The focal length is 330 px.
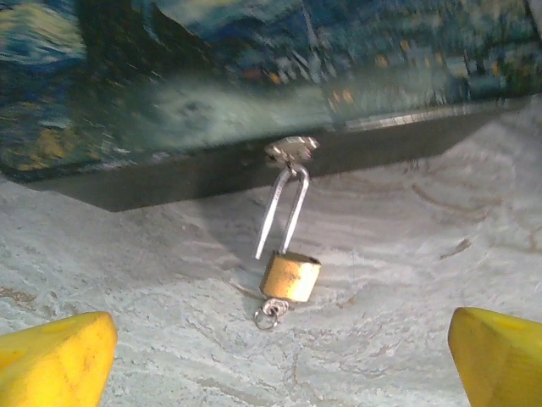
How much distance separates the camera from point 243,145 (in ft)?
0.446

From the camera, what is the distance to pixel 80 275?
8.11 inches

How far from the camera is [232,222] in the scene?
21.5 centimetres

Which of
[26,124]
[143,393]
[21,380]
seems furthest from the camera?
[143,393]

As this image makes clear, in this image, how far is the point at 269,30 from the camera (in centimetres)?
14.6

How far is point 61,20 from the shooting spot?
14.4cm

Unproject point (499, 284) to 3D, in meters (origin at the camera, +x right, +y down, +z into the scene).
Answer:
(0.145, 0.052, 0.212)

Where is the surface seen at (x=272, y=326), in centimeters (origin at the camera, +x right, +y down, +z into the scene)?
(-0.2, 7.4, 20.1)

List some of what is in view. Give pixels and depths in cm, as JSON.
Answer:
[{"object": "key", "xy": [268, 311], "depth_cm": 20.3}, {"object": "padlock", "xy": [290, 275], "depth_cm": 18.9}, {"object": "marble counter", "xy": [406, 280], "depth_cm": 21.1}, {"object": "hasp", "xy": [291, 149], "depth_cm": 14.6}]

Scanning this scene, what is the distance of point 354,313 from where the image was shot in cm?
20.6

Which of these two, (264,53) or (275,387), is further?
(275,387)

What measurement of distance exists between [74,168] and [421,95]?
14.7cm

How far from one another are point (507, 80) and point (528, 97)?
11 mm

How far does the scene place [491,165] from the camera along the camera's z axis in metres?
0.227

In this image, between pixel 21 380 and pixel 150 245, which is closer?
pixel 21 380

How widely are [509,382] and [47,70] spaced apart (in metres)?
0.187

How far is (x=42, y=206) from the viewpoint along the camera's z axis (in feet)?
0.700

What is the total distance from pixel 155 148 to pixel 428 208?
6.89 inches
